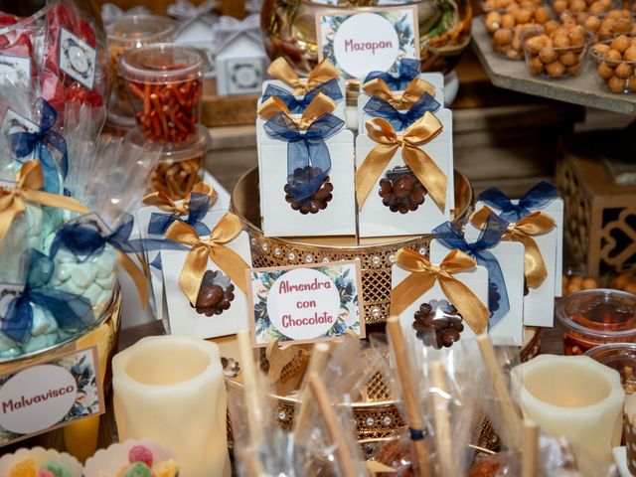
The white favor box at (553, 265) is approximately 8 cm in width.
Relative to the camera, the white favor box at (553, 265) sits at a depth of 113 cm.
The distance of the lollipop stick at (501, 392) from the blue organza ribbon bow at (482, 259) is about 18 cm.
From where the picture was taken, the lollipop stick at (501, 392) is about 93 cm away.
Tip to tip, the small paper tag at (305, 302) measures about 9 cm.
